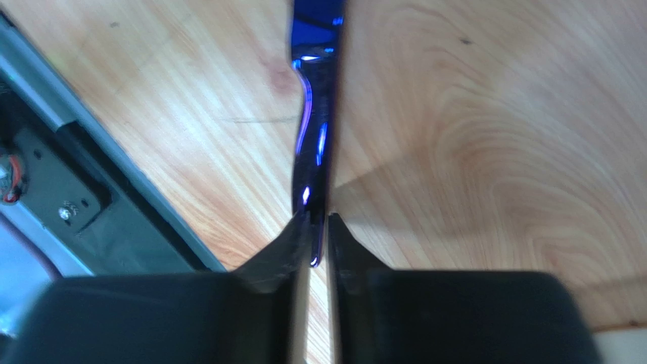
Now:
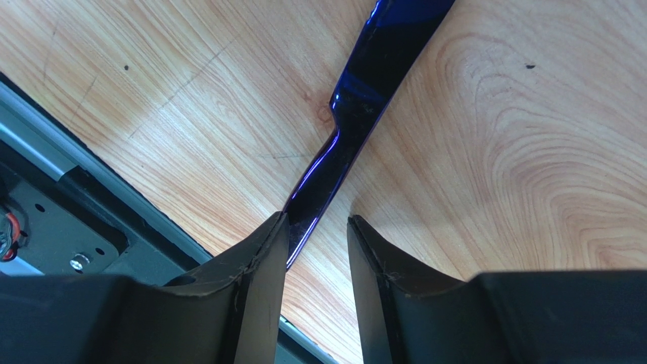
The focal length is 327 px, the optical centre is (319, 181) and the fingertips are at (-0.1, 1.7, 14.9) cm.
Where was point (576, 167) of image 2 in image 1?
[517, 154]
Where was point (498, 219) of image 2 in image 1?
[443, 204]
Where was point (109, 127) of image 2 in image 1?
[99, 81]
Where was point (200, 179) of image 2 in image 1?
[173, 140]
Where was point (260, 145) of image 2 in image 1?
[223, 109]
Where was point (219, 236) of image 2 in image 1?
[189, 200]
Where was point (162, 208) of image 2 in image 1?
[142, 167]
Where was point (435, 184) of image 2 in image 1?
[382, 161]
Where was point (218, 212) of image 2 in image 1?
[188, 175]
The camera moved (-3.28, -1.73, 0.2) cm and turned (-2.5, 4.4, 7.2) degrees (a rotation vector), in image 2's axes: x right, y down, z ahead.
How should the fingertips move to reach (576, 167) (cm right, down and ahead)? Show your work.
Same point in image 1: (517, 154)
Lens distortion: small
With the camera's turn undone = (517, 154) rotated by (2.5, -4.4, -7.2) degrees = (480, 119)
Disparity in x = 480 − 576 = -96 px
Pixels from centre = 480 − 319 = 161 px
Depth = (focal length × move right − pixels from centre × move ahead) / disparity = (327 × (-3.28) − 161 × 0.2) / (-96) = (-1072.56 − 32.2) / (-96) = -1104.76 / (-96) = 11.5 cm
Right of the camera ≈ 9.2 cm
Down from the camera ≈ -0.5 cm
From the fingertips = (right, down, depth) − fingertips = (9.2, -0.5, 11.5) − (-0.1, 1.7, 14.9) = (9.3, -2.2, -3.4) cm
Between the fingers? no
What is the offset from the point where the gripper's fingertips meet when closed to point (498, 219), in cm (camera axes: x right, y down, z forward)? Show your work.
Same point in image 1: (443, 204)
Lens distortion: small
With the camera's turn undone = (443, 204) rotated by (2.5, -4.4, -7.2) degrees = (416, 176)
Disparity in x = 416 − 498 = -82 px
Pixels from centre = 416 − 319 = 97 px
Depth = (focal length × move right − pixels from centre × move ahead) / disparity = (327 × (-3.28) − 97 × 0.2) / (-82) = (-1072.56 − 19.4) / (-82) = -1091.96 / (-82) = 13.3 cm
Right of the camera = (x − centre x) × depth / focal length = (498 − 319) × 13.3 / 327 = 7.3 cm
Down from the camera = (y − centre y) × depth / focal length = (219 − 181) × 13.3 / 327 = 1.5 cm
From the fingertips = (right, down, depth) − fingertips = (7.3, 1.5, 13.3) − (-0.1, 1.7, 14.9) = (7.4, -0.2, -1.6) cm
Between the fingers? no
